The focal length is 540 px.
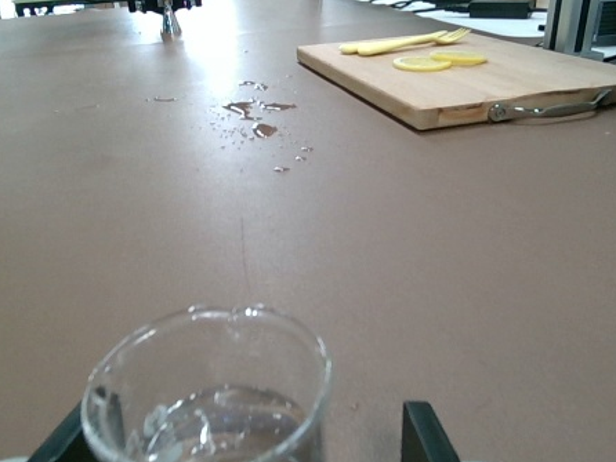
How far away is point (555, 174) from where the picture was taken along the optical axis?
0.33 meters

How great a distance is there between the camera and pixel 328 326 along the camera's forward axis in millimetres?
211

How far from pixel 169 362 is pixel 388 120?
0.33 meters

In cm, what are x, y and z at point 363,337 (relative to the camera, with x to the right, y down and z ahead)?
(2.1, 4.0, 20.4)

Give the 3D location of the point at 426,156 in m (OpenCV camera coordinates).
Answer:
(0.081, -0.051, 0.366)

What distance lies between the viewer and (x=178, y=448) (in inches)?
5.52

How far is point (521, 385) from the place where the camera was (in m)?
0.18

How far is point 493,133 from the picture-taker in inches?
15.86

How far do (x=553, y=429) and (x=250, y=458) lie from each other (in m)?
0.09

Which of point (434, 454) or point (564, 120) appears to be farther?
point (564, 120)

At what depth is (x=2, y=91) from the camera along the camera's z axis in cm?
61.5

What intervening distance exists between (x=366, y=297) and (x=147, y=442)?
0.11m

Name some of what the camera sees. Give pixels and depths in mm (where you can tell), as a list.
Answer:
- board [500,80]: 475 mm
- glass [209,430]
- wet spots [261,127]: 442 mm

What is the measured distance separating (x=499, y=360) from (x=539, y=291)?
0.05 m

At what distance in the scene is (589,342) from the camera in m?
0.20

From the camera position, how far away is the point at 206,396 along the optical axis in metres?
0.15

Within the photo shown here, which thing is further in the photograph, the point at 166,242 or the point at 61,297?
the point at 166,242

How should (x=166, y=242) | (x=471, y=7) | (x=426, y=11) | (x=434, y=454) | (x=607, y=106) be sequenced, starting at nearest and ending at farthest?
1. (x=434, y=454)
2. (x=166, y=242)
3. (x=607, y=106)
4. (x=471, y=7)
5. (x=426, y=11)
